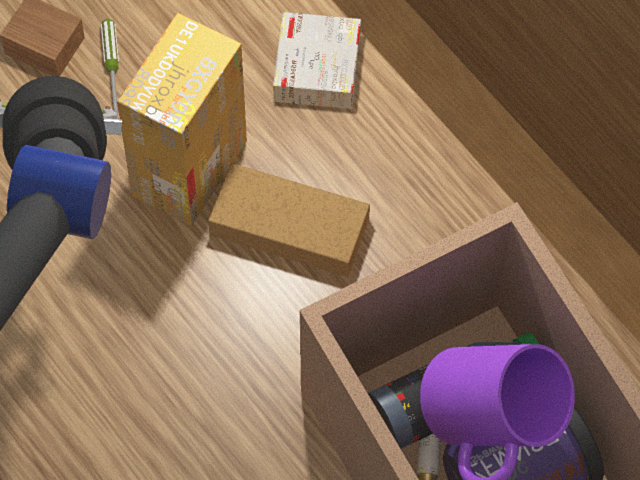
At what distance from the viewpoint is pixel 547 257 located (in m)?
1.89

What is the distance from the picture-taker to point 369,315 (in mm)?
1921

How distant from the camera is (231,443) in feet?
6.57

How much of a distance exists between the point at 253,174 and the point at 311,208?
61 millimetres

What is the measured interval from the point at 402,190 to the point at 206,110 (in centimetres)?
22.6

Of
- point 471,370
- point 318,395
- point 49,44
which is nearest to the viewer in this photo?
point 471,370

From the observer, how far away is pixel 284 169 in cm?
211.7

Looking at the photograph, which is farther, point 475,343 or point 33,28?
point 33,28

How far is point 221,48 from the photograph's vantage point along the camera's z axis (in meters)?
1.97

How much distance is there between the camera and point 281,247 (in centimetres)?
206.0

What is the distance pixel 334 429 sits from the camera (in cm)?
196.2

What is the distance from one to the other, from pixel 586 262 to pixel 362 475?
0.97 m

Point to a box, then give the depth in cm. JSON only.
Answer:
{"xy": [317, 60], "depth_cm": 213.0}

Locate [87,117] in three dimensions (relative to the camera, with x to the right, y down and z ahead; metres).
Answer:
(-0.180, -0.095, 1.828)

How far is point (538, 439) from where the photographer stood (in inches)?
72.57

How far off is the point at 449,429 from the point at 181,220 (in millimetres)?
361

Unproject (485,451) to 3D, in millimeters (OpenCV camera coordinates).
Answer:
(133, 170, 1904)

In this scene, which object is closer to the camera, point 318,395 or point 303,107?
point 318,395
